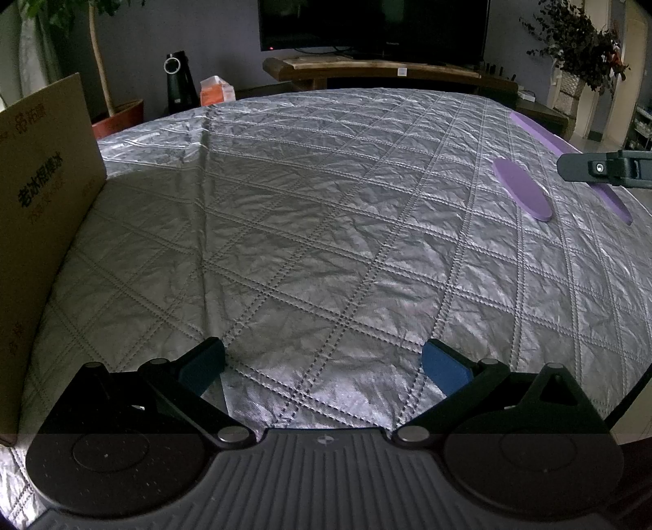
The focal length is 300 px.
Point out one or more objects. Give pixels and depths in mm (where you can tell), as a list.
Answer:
- held insole (542, 135): 441 mm
- open cardboard box (45, 204)

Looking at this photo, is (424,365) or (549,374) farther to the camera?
(424,365)

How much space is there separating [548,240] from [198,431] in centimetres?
29.0

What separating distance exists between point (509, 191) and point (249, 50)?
4.374ft

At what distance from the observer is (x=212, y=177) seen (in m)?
0.291

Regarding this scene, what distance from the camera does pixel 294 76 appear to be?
867 mm

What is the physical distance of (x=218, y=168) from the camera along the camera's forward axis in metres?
0.306

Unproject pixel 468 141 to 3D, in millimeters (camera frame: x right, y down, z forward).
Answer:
(203, -191, 369)

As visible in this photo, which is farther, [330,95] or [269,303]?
[330,95]

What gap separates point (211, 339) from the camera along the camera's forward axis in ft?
0.459

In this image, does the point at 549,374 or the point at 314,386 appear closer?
the point at 549,374

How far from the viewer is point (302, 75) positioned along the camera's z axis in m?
0.867

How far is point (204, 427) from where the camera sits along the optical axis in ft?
0.212

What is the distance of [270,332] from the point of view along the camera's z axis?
0.167 meters

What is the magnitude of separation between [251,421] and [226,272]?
0.339 ft

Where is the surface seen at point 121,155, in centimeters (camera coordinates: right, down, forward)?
(-31.9, -18.9, 37.4)

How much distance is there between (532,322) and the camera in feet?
0.540

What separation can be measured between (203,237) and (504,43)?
6.900 ft
